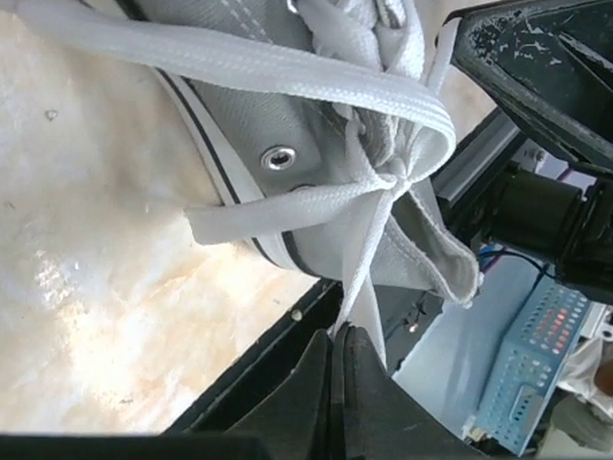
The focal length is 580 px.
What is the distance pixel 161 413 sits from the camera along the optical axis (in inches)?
8.57

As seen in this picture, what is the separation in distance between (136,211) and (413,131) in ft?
0.274

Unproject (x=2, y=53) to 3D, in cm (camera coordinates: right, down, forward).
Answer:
(-6.3, -3.6, 12.6)

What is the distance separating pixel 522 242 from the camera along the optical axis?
437mm

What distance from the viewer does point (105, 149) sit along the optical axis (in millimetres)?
155

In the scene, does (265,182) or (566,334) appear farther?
(566,334)

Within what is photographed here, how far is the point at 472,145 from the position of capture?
40.1 centimetres

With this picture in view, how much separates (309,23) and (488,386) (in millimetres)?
810

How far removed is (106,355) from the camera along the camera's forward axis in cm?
18.3

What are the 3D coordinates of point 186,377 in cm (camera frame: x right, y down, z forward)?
(-4.6, 5.6, 22.2)

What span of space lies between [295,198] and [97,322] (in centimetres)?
7.4

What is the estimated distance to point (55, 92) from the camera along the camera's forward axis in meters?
0.139

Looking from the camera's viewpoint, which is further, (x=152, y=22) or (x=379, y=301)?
(x=379, y=301)

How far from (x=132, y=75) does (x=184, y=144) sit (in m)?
0.029

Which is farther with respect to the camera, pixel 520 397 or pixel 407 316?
pixel 520 397

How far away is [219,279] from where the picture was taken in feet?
0.712

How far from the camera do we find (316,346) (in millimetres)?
126
